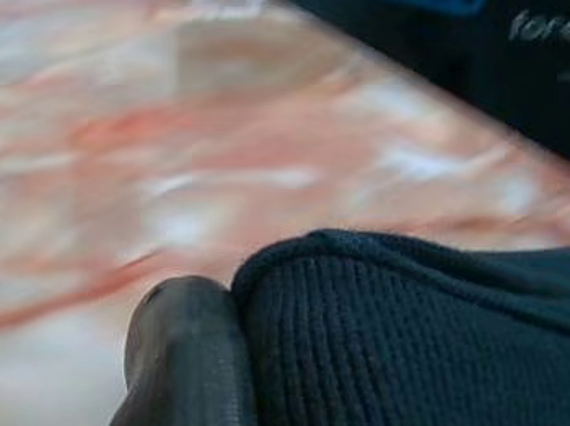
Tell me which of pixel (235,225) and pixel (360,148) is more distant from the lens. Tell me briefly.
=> My answer is pixel (360,148).
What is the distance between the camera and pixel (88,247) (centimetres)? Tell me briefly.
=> Its depth is about 21.0cm.
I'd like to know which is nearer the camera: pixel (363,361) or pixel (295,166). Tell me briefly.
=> It looks like pixel (363,361) is nearer.
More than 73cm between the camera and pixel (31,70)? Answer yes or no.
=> No
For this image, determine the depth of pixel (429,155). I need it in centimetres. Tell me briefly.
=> Close to 27.5cm.
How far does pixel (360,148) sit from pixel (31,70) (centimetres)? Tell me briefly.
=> My estimate is 17.8cm.
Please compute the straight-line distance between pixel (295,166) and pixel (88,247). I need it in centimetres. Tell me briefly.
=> Looks like 10.8cm.
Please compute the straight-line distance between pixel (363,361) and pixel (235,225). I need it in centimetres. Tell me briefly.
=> approx 16.9cm
